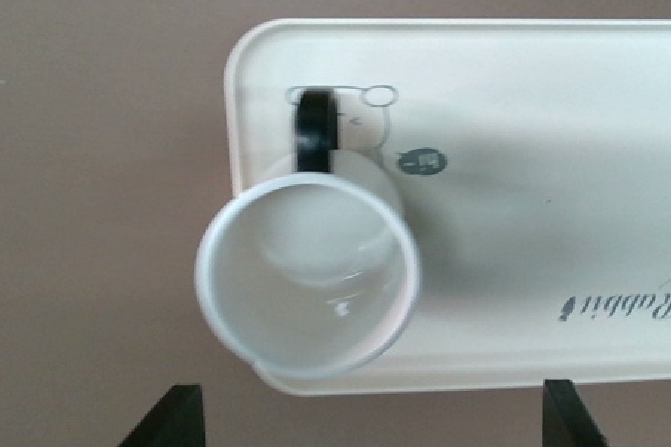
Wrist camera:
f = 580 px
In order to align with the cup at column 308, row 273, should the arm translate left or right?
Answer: Left.
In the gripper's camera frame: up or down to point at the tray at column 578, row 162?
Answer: Up.
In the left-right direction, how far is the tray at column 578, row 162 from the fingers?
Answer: Right 106 millimetres.
